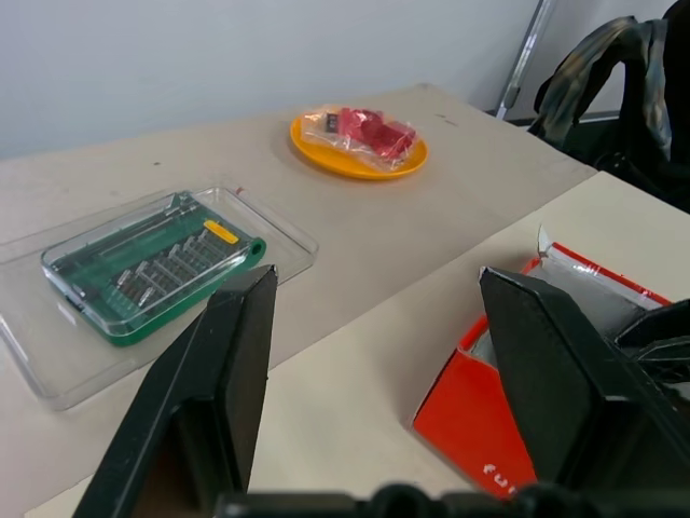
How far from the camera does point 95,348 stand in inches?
11.87

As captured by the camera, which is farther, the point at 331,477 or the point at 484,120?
the point at 484,120

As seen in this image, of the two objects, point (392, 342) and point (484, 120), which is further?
point (484, 120)

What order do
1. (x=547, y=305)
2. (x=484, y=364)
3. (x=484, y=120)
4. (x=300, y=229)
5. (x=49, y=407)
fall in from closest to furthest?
(x=547, y=305), (x=484, y=364), (x=49, y=407), (x=300, y=229), (x=484, y=120)

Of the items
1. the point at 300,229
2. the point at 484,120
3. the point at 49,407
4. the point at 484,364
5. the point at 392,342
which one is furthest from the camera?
the point at 484,120

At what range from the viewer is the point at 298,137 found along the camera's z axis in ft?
1.79

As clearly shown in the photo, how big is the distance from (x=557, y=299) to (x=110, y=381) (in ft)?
0.98

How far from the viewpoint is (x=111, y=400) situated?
0.909ft

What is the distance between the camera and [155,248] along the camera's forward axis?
0.35 meters

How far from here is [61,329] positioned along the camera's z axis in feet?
1.01

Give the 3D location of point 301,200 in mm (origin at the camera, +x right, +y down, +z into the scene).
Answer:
(-48, -68, 476)

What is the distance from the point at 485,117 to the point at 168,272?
655 millimetres

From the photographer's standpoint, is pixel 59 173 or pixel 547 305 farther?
pixel 59 173

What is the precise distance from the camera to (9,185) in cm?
41.5

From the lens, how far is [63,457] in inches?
9.77

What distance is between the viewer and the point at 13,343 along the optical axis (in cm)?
29.3

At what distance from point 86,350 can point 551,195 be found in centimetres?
58.1

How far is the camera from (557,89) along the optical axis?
109.0cm

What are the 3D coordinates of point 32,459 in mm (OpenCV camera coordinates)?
(-182, 116, 245)

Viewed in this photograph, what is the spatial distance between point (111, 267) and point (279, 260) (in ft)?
0.46

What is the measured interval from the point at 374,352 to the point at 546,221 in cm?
32.9

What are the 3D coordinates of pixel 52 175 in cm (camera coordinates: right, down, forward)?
(-30.5, -9.0, 43.7)

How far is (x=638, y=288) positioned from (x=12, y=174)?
1.895 feet
